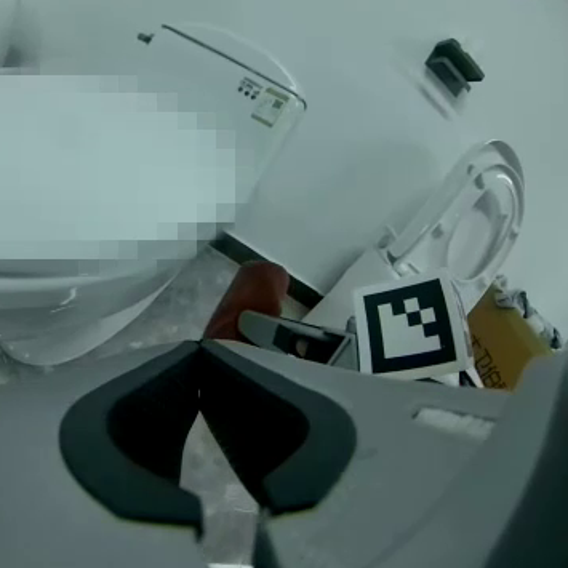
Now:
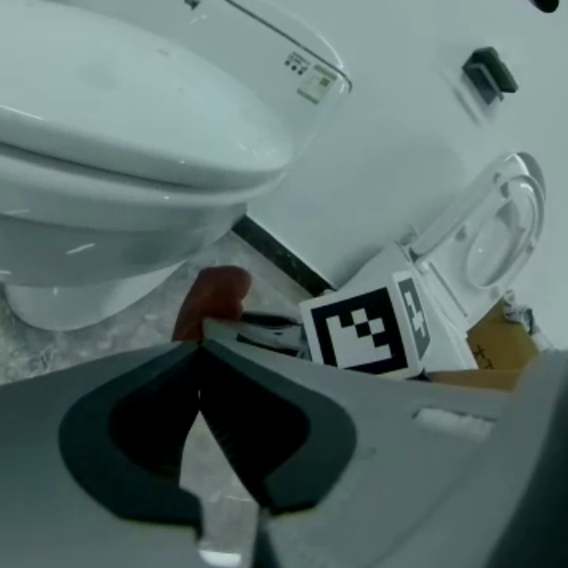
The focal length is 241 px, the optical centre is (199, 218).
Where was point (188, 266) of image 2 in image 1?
[169, 290]
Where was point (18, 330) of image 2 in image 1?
[10, 367]
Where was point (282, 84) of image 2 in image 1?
[237, 110]
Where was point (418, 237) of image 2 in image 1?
[395, 239]
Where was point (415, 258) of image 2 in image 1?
[393, 260]
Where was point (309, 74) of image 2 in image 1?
[262, 98]
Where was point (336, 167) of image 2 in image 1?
[308, 177]
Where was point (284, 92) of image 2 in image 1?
[239, 118]
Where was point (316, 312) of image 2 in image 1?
moved
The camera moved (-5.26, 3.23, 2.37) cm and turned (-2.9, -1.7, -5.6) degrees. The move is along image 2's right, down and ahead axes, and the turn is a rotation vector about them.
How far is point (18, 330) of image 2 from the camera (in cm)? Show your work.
In image 1: (10, 367)
Lens distortion: too large to triangulate
Estimated depth ≈ 34.9 cm
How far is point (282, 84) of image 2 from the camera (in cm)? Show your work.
In image 1: (237, 110)
Lens distortion: too large to triangulate
Estimated depth ≈ 43.9 cm
